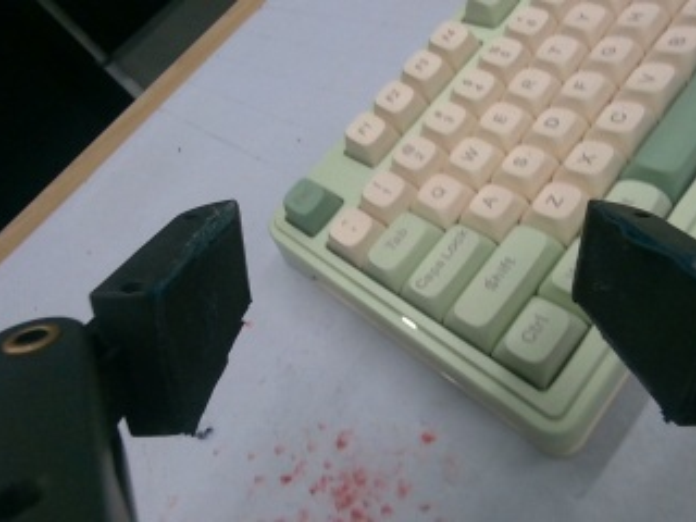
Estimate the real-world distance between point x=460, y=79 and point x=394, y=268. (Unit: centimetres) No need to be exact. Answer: The Euclidean distance from point x=460, y=79 to point x=394, y=268 measures 8 cm.
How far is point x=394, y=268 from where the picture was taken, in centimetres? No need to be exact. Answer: Looking through the camera, point x=394, y=268 is about 16 cm away.
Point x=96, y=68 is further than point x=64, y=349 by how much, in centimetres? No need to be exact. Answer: Along the optical axis, point x=96, y=68 is offset behind point x=64, y=349 by 138 cm.
